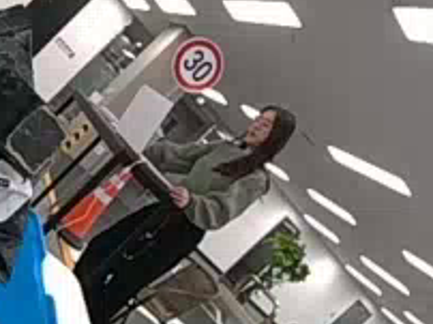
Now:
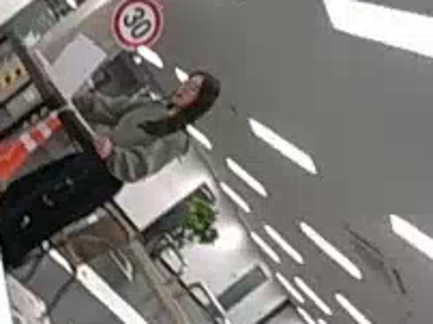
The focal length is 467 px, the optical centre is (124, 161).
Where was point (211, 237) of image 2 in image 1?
[301, 274]
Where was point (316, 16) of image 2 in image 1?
[385, 28]
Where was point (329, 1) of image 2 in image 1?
[399, 13]
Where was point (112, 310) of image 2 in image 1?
out of view
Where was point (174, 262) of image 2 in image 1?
[265, 304]
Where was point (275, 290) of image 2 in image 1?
out of view
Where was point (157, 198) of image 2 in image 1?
[239, 238]
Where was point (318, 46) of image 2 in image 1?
[394, 61]
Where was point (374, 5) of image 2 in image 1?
out of view
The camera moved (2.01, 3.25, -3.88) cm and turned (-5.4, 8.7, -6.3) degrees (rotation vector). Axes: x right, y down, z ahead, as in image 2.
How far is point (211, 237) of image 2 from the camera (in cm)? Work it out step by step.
Match in image 1: (301, 274)
Lens distortion: small
Corrected for the turn = (301, 274) rotated by (5.4, -8.7, 6.3) degrees = (211, 238)
Shift in y = 238 − 237 = 1 px, too small to triangulate
Estimated depth ≈ 781.6 cm
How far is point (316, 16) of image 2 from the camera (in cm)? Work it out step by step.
Match in image 1: (385, 28)
Lens distortion: small
Corrected for the turn = (385, 28) rotated by (5.4, -8.7, 6.3) degrees = (319, 15)
Shift in x = 319 − 316 = 3 px, too small to triangulate
Estimated depth ≈ 322.6 cm
